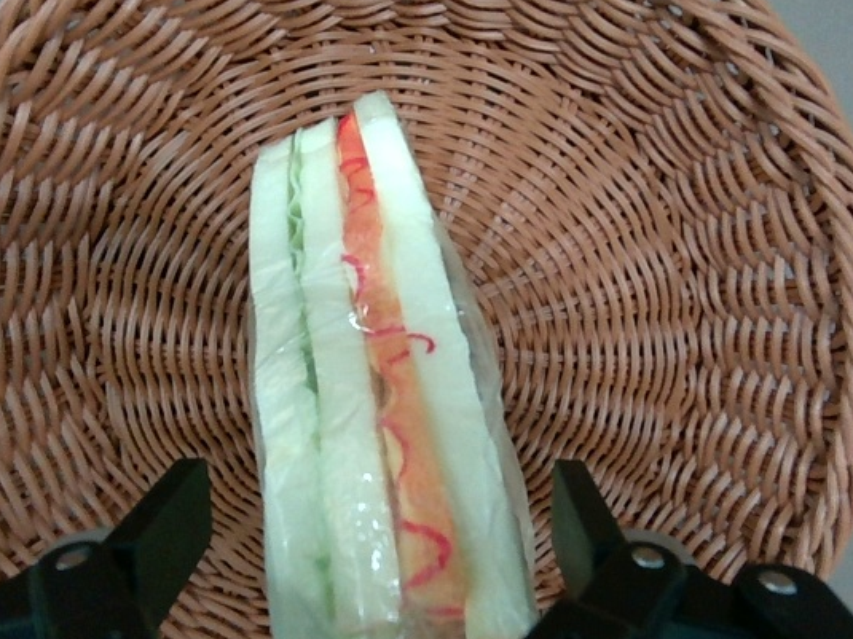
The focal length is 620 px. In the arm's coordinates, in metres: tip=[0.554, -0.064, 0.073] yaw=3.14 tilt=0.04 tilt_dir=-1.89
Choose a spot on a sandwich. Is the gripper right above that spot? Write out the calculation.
Sandwich: at (381, 429)
Spot straight below the gripper: (385, 473)
Offset right in the image ≈ 0.002 m
Offset up in the image ≈ 0.026 m
Image right, in the arm's axes = (cos(yaw), sin(yaw)) = (cos(3.14), sin(3.14)) = (-1.000, 0.002)
Image up, in the arm's axes = (-sin(yaw), cos(yaw)) = (-0.002, -1.000)
Move = offset right × image right + offset up × image up = 0.002 × (-1.000, 0.002) + 0.026 × (-0.002, -1.000) = (-0.002, -0.026) m
Target = tip + move = (0.554, -0.064) + (-0.002, -0.026) = (0.552, -0.090) m
Distance to move = √((-0.002)² + (-0.026)²) = 0.026 m
Lined up (within 0.02 m)? 0.026 ≥ 0.02, so no
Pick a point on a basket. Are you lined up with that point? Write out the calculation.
Basket: at (683, 204)
Spot straight below the gripper: (385, 473)
Offset right in the image ≈ 0.101 m
Offset up in the image ≈ 0.069 m
Image right, in the arm's axes = (cos(yaw), sin(yaw)) = (cos(3.14), sin(3.14)) = (-1.000, 0.002)
Image up, in the arm's axes = (-sin(yaw), cos(yaw)) = (-0.002, -1.000)
Move = offset right × image right + offset up × image up = 0.101 × (-1.000, 0.002) + 0.069 × (-0.002, -1.000) = (-0.101, -0.069) m
Target = tip + move = (0.554, -0.064) + (-0.101, -0.069) = (0.453, -0.133) m
Distance to move = √((-0.101)² + (-0.069)²) = 0.122 m
Lined up (within 0.02 m)? 0.122 ≥ 0.02, so no
